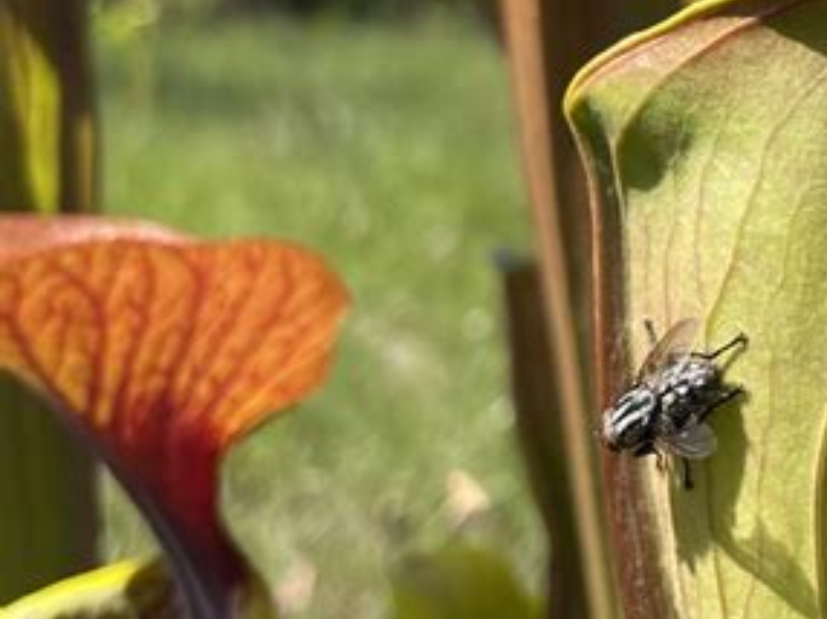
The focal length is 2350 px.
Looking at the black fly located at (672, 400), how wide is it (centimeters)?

That'd be about 0.7 centimeters.

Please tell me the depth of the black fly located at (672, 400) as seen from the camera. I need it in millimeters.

I'd estimate 167 millimeters.

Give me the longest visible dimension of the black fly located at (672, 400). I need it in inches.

Approximately 0.4 inches.

